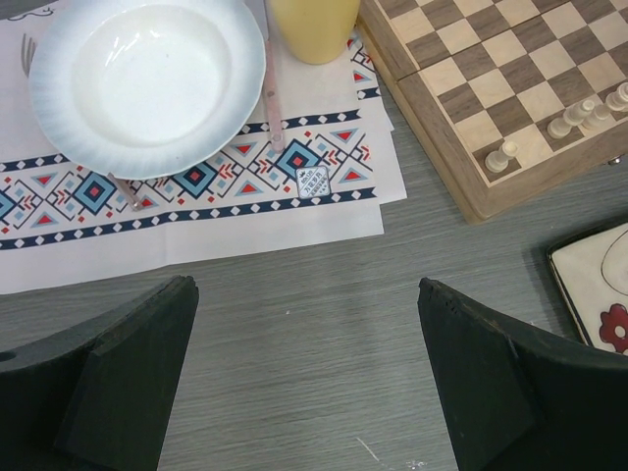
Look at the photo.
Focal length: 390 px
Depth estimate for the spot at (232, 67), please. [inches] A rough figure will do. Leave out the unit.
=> 14
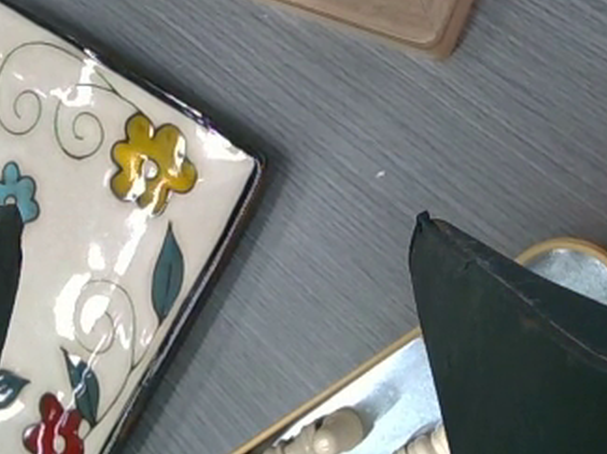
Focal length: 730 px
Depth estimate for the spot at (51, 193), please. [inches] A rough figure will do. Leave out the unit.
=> 14
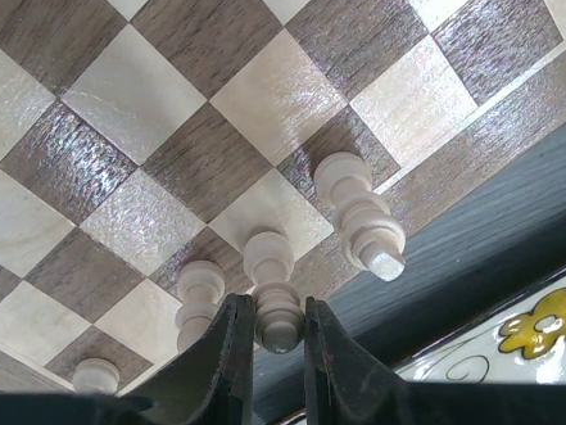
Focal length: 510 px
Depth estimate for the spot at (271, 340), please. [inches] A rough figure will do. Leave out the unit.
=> 5
